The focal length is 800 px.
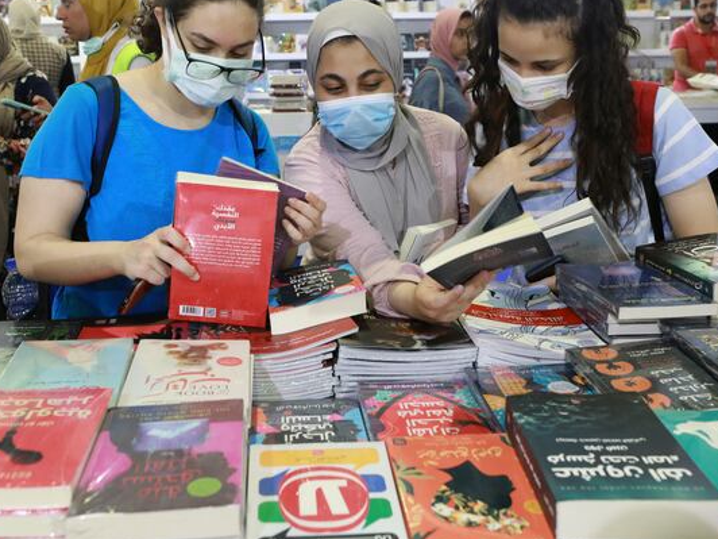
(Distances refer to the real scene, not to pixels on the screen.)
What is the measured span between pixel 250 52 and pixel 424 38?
727 centimetres

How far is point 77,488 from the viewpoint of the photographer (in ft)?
3.09

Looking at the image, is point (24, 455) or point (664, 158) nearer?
point (24, 455)

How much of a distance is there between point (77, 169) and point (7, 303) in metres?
0.76

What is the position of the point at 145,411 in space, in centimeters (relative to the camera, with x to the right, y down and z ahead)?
(-29, 20, 113)

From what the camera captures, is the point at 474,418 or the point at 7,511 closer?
the point at 7,511

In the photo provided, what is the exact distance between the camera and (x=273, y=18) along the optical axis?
8.52 metres

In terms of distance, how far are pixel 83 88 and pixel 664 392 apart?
1360 mm

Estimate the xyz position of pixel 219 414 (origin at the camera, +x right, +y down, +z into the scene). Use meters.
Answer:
(-0.19, 0.20, 1.12)

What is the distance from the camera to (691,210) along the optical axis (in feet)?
6.20

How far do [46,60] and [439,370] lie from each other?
3.89 metres

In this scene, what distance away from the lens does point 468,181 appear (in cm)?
197

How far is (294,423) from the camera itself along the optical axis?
1.23m

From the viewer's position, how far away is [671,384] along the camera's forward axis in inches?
50.2

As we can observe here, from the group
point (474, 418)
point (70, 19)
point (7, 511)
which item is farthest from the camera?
point (70, 19)

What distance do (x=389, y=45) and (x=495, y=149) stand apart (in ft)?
1.25

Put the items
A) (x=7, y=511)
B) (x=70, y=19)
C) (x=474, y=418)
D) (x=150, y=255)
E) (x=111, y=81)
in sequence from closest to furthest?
(x=7, y=511) → (x=474, y=418) → (x=150, y=255) → (x=111, y=81) → (x=70, y=19)

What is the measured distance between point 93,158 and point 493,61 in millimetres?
968

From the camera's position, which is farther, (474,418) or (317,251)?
(317,251)

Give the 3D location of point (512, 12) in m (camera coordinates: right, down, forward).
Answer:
(0.35, -0.59, 1.80)

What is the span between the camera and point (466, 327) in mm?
1554

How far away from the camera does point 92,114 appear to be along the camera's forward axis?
177 cm

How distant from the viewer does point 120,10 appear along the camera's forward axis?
3483 millimetres
